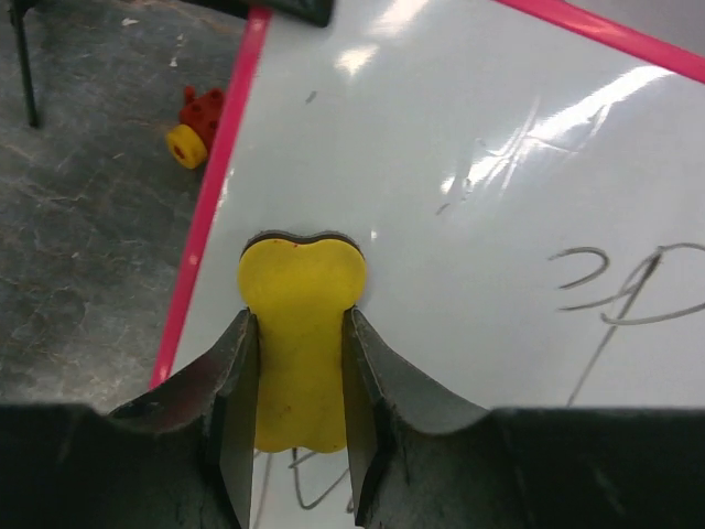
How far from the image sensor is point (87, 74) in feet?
1.016

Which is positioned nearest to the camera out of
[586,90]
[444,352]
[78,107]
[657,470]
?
[657,470]

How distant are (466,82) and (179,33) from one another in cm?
28.6

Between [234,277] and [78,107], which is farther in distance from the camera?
[78,107]

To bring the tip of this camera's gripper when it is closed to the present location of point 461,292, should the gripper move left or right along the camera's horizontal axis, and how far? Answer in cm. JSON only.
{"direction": "right", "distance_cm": 5.1}

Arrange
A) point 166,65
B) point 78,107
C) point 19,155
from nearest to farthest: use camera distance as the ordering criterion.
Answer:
point 19,155
point 78,107
point 166,65

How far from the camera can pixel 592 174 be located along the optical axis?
149mm

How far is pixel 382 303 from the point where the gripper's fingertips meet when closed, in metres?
0.028

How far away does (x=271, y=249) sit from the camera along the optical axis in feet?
0.445

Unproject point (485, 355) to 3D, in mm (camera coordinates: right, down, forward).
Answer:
(45, 31, 167)

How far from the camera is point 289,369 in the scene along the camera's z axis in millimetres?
140

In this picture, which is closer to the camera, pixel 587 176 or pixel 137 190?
pixel 587 176

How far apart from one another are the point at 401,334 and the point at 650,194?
0.087m

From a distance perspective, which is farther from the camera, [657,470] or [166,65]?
[166,65]

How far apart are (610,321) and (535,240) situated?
0.131 feet

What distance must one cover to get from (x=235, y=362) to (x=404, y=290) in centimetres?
7.3

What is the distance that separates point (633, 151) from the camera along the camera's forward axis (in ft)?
0.483

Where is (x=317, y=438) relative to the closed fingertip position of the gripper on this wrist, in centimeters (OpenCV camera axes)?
(0.5, 3.6, -0.4)

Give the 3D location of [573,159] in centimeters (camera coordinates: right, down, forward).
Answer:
(6.5, -3.1, 14.7)

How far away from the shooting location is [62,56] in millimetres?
309

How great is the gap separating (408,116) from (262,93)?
0.042 m

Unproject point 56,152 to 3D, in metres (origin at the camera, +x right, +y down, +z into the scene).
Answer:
(-0.188, -0.071, 0.286)

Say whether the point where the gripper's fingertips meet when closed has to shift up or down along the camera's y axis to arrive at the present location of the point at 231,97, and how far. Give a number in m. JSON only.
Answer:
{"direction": "up", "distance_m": 0.065}

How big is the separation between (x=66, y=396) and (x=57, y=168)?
5.57 inches

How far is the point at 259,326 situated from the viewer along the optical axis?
0.137m

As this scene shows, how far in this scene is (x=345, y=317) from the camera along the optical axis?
13.6cm

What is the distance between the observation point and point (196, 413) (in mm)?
69
